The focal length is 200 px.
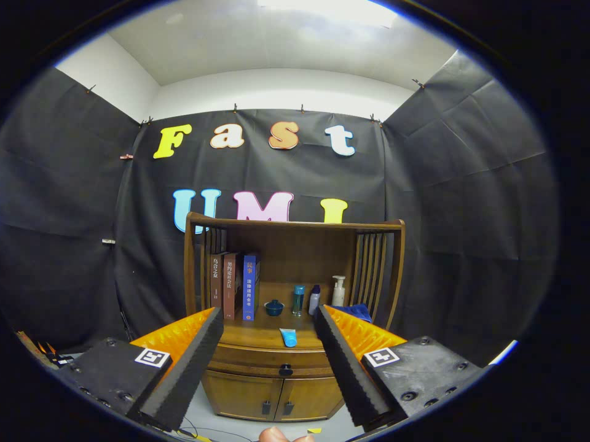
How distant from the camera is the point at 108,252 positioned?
860 millimetres

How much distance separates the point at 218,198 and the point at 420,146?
1.273 meters

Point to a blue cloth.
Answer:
(358, 312)

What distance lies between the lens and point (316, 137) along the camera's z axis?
4.139 feet

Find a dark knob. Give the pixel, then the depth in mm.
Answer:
(286, 370), 374 mm

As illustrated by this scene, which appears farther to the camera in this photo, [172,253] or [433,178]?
[172,253]

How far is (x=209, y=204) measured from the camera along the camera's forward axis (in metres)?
1.122

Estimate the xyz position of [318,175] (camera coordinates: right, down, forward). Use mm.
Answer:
(144, -314, 1195)

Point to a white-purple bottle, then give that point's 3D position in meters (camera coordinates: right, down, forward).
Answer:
(314, 299), at (0.077, 0.324, 0.679)

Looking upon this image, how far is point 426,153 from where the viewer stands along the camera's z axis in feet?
2.957

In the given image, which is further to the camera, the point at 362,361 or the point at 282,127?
the point at 282,127

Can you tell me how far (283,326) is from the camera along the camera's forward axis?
1.872 ft

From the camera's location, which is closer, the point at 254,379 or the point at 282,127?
the point at 254,379

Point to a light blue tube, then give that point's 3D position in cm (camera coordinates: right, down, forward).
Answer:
(289, 337), at (-0.6, 36.4, 46.2)

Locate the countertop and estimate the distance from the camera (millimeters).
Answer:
(247,336), 481 millimeters

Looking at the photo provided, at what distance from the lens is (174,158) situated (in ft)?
3.792

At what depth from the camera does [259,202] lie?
1.147 meters

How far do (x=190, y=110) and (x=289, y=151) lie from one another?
1.013 m

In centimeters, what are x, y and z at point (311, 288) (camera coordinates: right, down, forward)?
(7.0, 30.9, 76.2)

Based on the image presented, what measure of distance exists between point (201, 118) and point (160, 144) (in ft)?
1.306

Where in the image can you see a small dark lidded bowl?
(274, 308)

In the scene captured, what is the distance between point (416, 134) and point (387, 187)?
464 millimetres

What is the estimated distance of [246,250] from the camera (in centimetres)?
77.7
